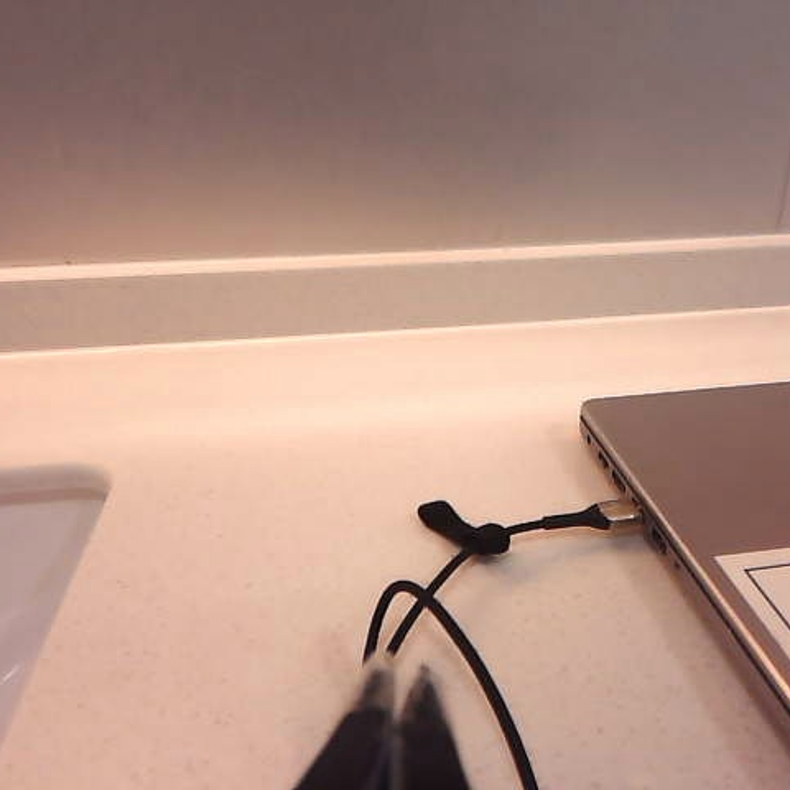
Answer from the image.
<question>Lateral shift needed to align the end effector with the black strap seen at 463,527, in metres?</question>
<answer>right 0.003</answer>
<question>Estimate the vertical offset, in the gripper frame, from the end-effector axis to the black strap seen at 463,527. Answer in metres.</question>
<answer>down 0.116</answer>
